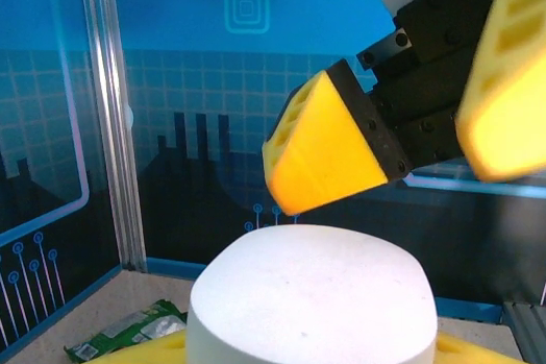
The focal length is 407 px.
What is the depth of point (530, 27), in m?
0.089
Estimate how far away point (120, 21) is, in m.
0.696
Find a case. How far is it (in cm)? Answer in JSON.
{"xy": [312, 337], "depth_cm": 5.2}
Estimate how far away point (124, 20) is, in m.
0.694
